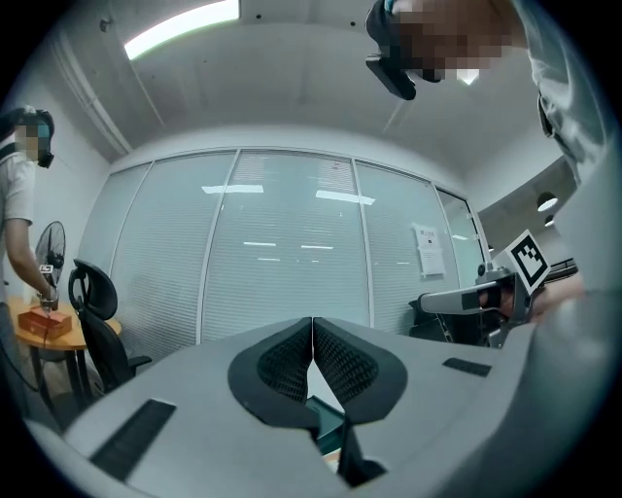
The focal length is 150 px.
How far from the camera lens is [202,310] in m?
0.82

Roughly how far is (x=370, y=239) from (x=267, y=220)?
823mm

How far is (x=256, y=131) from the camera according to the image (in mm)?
1398

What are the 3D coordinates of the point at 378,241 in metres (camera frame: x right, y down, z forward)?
(0.556, -0.053, 1.142)

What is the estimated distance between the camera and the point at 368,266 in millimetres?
1051

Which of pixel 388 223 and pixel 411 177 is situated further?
pixel 411 177

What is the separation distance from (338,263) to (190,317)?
1.13 meters

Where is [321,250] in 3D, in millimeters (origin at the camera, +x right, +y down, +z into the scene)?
(75, 17, 1051)

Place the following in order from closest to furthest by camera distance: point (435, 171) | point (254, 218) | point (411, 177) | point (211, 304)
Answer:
point (211, 304) < point (254, 218) < point (411, 177) < point (435, 171)

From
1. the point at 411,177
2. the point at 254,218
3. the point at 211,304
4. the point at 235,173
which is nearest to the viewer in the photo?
the point at 211,304

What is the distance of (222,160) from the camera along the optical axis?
1222 mm

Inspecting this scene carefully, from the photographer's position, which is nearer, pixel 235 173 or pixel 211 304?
pixel 211 304

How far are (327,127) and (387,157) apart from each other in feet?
2.78

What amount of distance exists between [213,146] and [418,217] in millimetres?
2351

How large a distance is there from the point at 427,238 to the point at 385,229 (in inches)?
20.61

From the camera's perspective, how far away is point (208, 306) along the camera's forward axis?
83.1 centimetres

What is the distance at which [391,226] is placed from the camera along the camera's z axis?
3.987 feet

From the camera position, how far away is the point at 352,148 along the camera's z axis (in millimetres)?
1489

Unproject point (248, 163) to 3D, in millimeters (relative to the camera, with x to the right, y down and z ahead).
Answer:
(-596, -805, 1230)

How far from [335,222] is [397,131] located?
215.3cm

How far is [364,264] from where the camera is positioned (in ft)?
3.48

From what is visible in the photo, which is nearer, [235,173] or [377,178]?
[235,173]

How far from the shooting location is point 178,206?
1.02 metres
